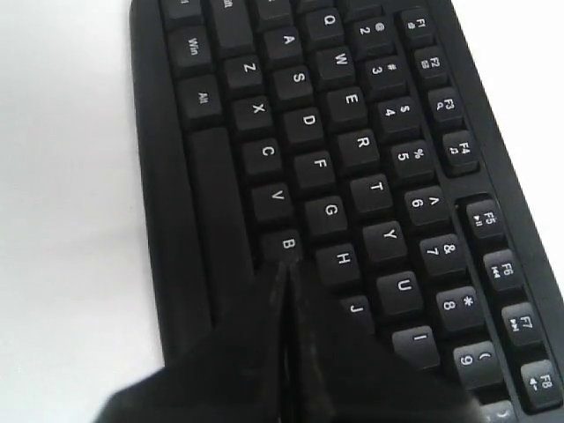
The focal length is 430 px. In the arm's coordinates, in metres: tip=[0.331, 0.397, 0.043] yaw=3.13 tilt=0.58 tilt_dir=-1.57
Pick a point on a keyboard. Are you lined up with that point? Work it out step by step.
Keyboard: pixel (320, 131)
Where the gripper would land: (284, 310)
Error right in the image ≈ 0.013 m
Error up in the image ≈ 0.068 m
Image right, in the arm's axes = (cos(yaw), sin(yaw)) = (cos(3.13), sin(3.13)) = (-1.000, 0.012)
Image up, in the arm's axes = (-sin(yaw), cos(yaw)) = (-0.012, -1.000)
Move = error right × image right + error up × image up = 0.013 × (-1.000, 0.012) + 0.068 × (-0.012, -1.000) = (-0.014, -0.068) m
Goal = tip + move = (0.331, 0.397) + (-0.014, -0.068) = (0.317, 0.329) m
Length of the move = √((-0.014)² + (-0.068)²) = 0.069 m
Lined up (within 0.02 m)? 0.069 ≥ 0.02, so no
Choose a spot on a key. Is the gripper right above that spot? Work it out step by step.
Key: pixel (233, 39)
Where the gripper would land: (284, 310)
Error right in the image ≈ -0.023 m
Error up in the image ≈ 0.110 m
Image right, in the arm's axes = (cos(yaw), sin(yaw)) = (cos(3.13), sin(3.13)) = (-1.000, 0.012)
Image up, in the arm's axes = (-sin(yaw), cos(yaw)) = (-0.012, -1.000)
Move = error right × image right + error up × image up = -0.023 × (-1.000, 0.012) + 0.110 × (-0.012, -1.000) = (0.022, -0.110) m
Goal = tip + move = (0.331, 0.397) + (0.022, -0.110) = (0.353, 0.287) m
Length of the move = √(0.022² + (-0.110)²) = 0.112 m
Lined up (within 0.02 m)? 0.112 ≥ 0.02, so no
